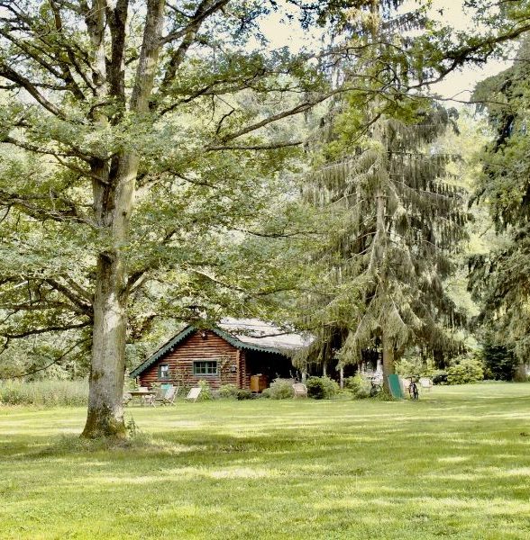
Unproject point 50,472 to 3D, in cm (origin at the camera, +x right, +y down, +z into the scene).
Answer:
(-297, 280, 985)

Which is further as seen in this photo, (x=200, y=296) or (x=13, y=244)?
(x=200, y=296)

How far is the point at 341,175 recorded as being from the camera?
1150 inches

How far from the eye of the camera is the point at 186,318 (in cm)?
1420

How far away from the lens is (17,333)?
14.2 metres

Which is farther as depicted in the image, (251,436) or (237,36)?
(251,436)

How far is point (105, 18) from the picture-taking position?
566 inches

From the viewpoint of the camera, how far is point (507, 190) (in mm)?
13633

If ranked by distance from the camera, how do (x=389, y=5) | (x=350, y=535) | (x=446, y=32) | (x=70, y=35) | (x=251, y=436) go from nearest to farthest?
(x=350, y=535), (x=446, y=32), (x=70, y=35), (x=251, y=436), (x=389, y=5)

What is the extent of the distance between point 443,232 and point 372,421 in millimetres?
14687

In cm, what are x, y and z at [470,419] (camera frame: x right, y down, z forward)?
(497, 364, 1731)

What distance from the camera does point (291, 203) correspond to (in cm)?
1320

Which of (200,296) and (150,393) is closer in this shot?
(200,296)

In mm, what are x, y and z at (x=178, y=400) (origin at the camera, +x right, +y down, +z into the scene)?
(-4171, 6289, 34250)

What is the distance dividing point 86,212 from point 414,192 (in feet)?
59.7

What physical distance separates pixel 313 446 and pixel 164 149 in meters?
5.63

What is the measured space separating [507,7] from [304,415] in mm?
14600

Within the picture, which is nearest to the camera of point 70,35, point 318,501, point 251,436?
point 318,501

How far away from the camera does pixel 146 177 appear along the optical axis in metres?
14.2

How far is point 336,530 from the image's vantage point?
5848 millimetres

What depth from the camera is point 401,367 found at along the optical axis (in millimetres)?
48219

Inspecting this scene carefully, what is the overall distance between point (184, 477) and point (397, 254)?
21.5 m

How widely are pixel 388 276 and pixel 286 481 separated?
21035 mm
